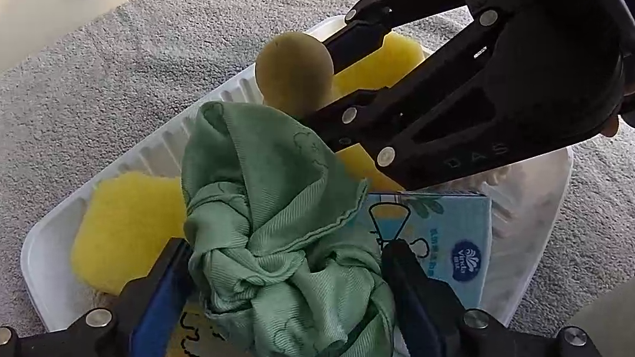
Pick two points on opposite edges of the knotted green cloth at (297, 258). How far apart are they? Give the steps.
Real size ~ 5.5 cm
Edges: (193, 281), (376, 241)
Size in the image = sqrt((376 - 193)**2 + (281 - 241)**2) = 187 px
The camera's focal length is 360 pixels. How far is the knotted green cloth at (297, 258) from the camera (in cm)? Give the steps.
Distance = focal length * real size / size in the image = 360 * 5.5 / 187 = 10.6 cm
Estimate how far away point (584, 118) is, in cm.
6.9
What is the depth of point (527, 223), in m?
0.158
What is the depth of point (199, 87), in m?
0.259
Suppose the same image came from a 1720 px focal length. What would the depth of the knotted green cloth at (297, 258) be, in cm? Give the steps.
Distance = focal length * real size / size in the image = 1720 * 5.5 / 187 = 50.6 cm
